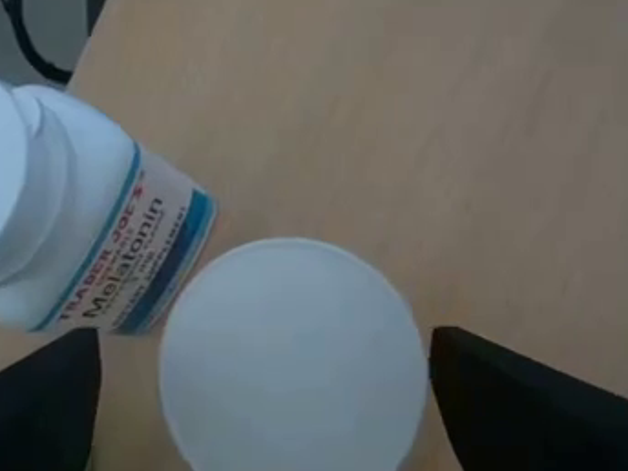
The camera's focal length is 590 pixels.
between the melatonin bottle at (17, 194) and the spot at pixel (601, 289) which is further from camera
Answer:
spot at pixel (601, 289)
what depth is the white-capped bottle at (291, 378) at
[inches]
Answer:
3.6
Work out how far the spot at pixel (75, 2) is from the camera's viewpoint. [inches]
Answer:
48.5
